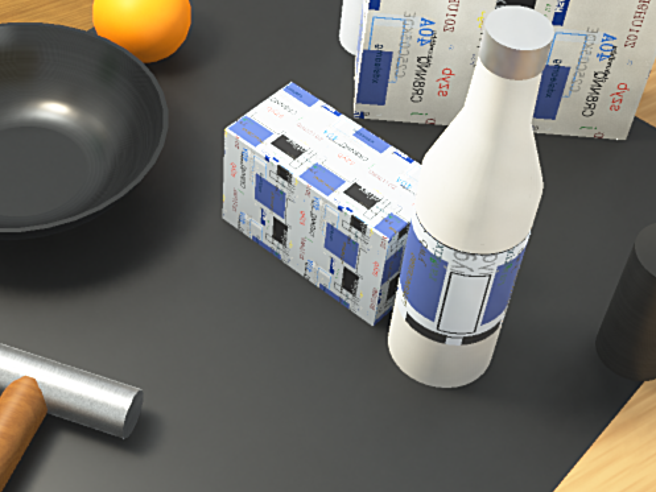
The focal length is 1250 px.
Need depth of the bowl at (12, 129) from the camera. [cm] A rough figure will do.
It's roughly 79 cm from the lens.

what depth is the spot at (259, 209) at
[cm] A rough figure will do.
73 cm or so.

Need depth of the hammer at (9, 428) from the camera. [cm] A rough figure will do.
63 cm from the camera.

Does the box at (322, 197) sit beyond the 150 cm mark from the camera?
No

What is the distance between the camera and the spot at (70, 412) in cm? A rough figure will do.
Estimated at 64 cm.

What is the Euclidean distance between the box at (322, 197) and the hammer at (9, 428) in cm? A rough figure will do.
About 20 cm apart.

